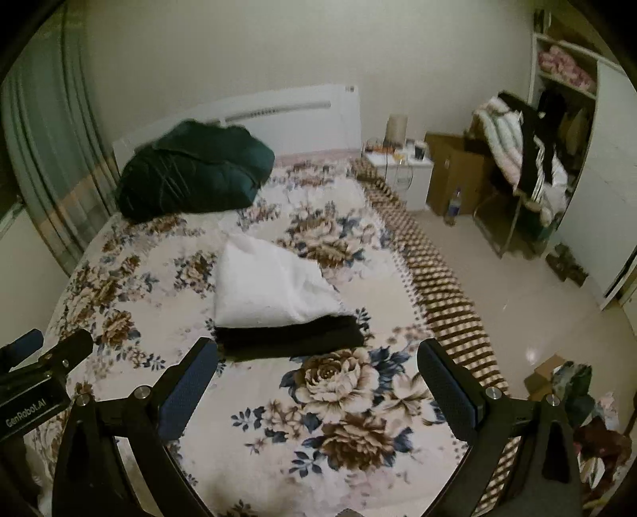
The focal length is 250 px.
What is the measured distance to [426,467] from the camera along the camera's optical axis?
0.336 m

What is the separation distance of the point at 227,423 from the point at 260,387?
0.383 feet

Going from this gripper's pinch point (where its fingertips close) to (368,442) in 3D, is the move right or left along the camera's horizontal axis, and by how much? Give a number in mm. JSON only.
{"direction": "right", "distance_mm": 99}

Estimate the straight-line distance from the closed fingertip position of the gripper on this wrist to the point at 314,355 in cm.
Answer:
44.5

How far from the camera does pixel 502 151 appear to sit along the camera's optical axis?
110.7 centimetres

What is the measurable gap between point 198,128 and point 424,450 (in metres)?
1.663

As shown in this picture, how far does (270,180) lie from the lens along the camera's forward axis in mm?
1199

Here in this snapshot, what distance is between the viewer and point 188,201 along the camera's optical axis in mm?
982

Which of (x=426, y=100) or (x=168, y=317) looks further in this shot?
(x=426, y=100)

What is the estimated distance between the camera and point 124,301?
2.246 ft

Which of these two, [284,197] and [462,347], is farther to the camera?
[284,197]

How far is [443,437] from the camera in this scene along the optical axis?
14.85 inches

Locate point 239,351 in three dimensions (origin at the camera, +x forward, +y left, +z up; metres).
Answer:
(0.532, 0.185, -0.193)

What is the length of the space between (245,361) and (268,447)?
0.216m

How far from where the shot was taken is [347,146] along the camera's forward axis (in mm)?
1491

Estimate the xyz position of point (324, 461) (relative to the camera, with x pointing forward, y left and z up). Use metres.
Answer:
(0.374, -0.011, -0.377)

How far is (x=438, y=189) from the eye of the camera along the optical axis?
158.9 centimetres

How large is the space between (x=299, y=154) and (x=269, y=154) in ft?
0.918

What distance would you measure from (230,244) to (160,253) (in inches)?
18.18

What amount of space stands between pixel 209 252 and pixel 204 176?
0.411 meters

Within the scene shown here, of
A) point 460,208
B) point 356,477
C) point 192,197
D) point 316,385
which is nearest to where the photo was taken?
point 356,477

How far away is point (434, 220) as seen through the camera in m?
1.702

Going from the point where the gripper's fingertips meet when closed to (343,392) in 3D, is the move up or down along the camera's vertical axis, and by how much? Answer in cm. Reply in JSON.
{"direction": "down", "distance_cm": 22.7}

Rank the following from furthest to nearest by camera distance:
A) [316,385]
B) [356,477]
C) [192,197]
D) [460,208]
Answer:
[460,208], [192,197], [316,385], [356,477]

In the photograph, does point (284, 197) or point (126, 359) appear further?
point (284, 197)

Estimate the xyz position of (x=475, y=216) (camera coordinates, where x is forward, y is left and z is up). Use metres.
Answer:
(1.682, -1.283, 0.432)

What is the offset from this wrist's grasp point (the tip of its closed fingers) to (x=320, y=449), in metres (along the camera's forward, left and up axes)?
(0.263, -0.002, -0.322)
